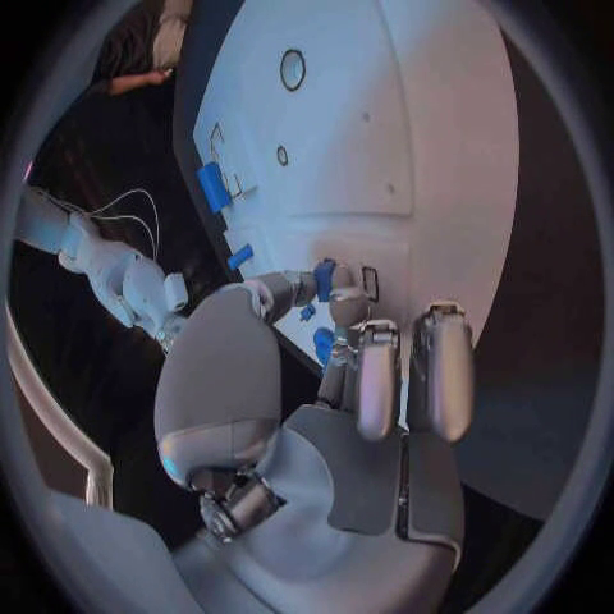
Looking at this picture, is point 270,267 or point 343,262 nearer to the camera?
point 343,262

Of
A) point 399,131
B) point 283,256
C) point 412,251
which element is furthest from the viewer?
point 283,256

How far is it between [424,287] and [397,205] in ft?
0.14

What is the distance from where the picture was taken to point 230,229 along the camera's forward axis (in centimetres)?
28.7

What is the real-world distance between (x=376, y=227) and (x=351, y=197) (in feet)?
0.07

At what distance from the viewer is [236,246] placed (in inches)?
11.17

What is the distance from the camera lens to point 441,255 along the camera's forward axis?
74 millimetres

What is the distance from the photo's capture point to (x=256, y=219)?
20.1 cm

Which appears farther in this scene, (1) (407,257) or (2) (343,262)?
(2) (343,262)

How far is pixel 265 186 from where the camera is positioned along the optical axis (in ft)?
0.51

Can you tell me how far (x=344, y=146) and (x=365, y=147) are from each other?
0.01 meters

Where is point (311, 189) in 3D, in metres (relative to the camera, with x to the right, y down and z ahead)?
(0.001, -0.065, 0.110)

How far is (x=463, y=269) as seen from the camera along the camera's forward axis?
68 millimetres

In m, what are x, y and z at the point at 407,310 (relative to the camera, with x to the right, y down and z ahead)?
(0.067, 0.002, 0.107)

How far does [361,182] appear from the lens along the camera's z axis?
0.08 m

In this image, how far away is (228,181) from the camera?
0.549 ft

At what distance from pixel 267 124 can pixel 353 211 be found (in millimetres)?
87

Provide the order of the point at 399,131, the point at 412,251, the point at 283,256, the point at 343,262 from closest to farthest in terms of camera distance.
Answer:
the point at 399,131
the point at 412,251
the point at 343,262
the point at 283,256

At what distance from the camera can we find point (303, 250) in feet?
0.53

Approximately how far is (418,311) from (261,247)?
0.19 meters

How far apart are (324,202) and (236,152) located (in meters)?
0.11

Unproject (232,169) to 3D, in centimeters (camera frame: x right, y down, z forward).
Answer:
(-8.0, -11.4, 14.7)

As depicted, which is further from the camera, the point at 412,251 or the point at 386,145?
the point at 412,251
